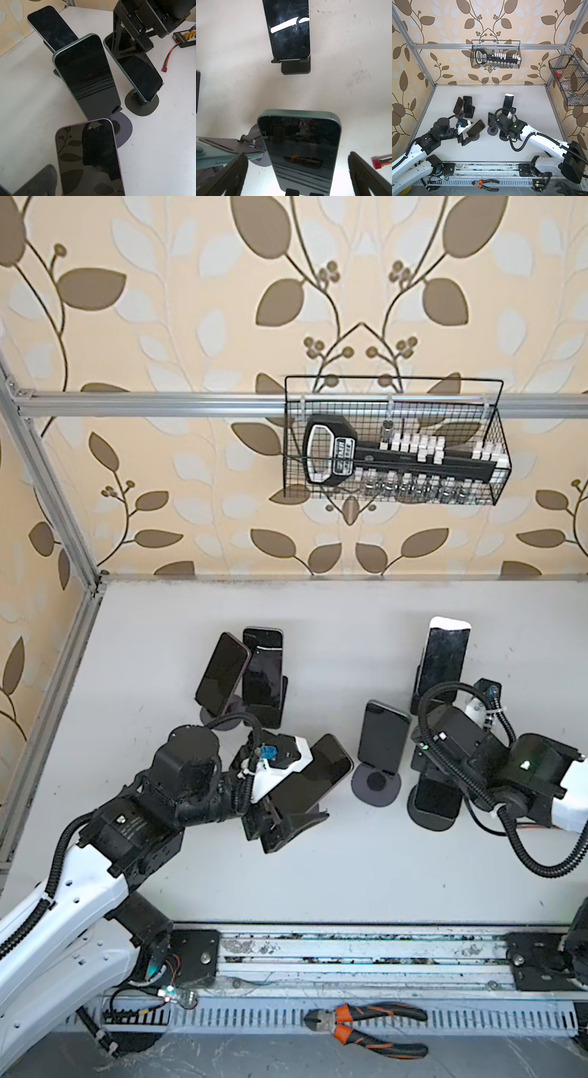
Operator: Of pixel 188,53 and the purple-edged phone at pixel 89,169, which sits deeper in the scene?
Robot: Probably pixel 188,53.
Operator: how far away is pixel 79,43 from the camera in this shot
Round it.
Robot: 20 cm, roughly.
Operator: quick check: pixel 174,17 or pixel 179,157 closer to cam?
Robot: pixel 174,17
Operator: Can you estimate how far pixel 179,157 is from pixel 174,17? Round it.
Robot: Around 23 cm.
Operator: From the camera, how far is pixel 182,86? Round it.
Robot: Around 35 cm.
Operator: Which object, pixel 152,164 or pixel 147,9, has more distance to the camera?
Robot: Probably pixel 152,164.
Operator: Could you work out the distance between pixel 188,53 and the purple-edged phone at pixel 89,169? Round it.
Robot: Estimated: 43 cm.
